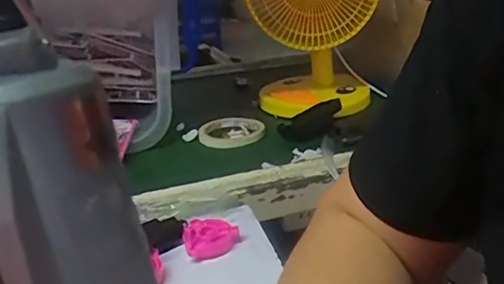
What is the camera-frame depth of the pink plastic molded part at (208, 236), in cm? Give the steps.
Edge pixels: (182, 238), (240, 238)
Real size parallel to the image plane ≈ 5.9 cm
Size in pixels = 240 − 182 = 58 px
Focal length ≈ 520 px
Distance from the camera = focal length × real size ÷ size in pixels = 520 × 5.9 ÷ 58 = 52.9 cm
